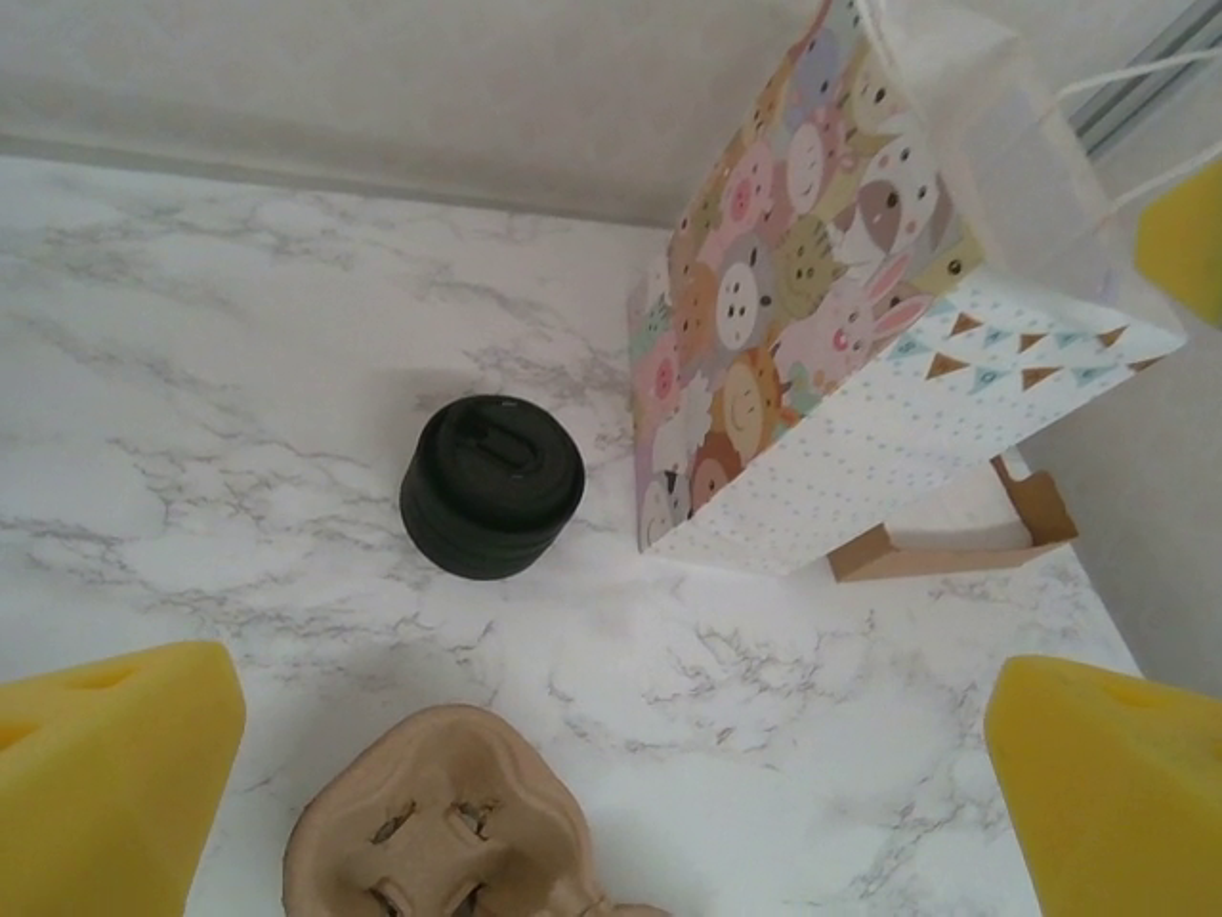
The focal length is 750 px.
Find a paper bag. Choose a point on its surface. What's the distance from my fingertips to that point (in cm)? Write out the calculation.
Where the fingertips would meet: pixel (616, 688), depth ≈ 9.5 cm
Paper bag: pixel (820, 325), depth ≈ 32.9 cm
Forward = object depth − fingertip depth = 32.9 − 9.5 = 23.4 cm
Right of the fingertips ≈ 9.2 cm
Down from the fingertips ≈ -8.7 cm
Distance = √(forward² + right² + down²) = √(23.4² + 9.2² + (-8.7)²) = 26.6 cm
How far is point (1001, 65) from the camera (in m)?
0.383
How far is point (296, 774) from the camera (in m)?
0.327
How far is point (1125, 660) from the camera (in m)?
0.611
